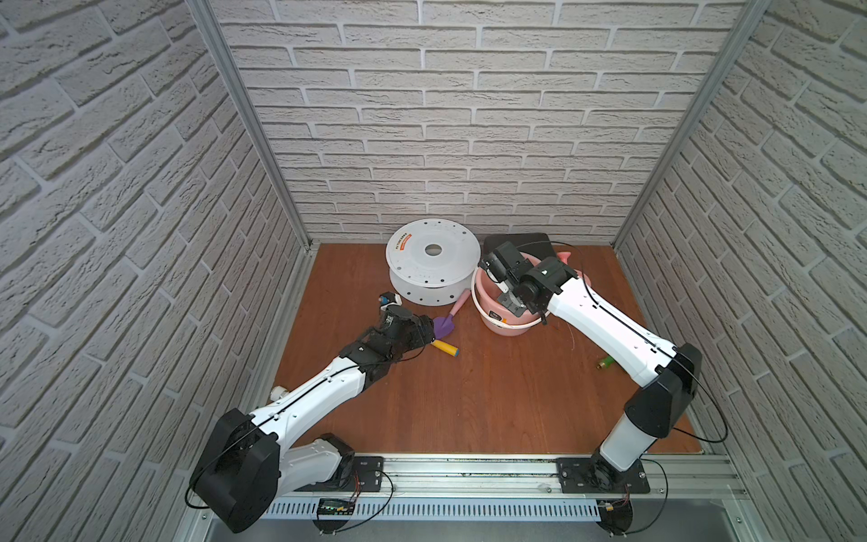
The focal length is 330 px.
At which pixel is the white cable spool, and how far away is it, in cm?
(430, 263), 104.6 cm
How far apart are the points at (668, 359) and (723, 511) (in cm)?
57.8
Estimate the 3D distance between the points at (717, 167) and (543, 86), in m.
0.479
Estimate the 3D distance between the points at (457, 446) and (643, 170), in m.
0.981
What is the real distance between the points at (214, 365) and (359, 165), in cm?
67.0
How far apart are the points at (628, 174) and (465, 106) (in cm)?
56.8
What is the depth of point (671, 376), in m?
0.439
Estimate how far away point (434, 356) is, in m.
0.943
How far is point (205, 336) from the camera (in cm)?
74.7
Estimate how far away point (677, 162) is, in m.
0.956
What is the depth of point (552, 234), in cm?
122.0
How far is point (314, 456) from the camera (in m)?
0.581
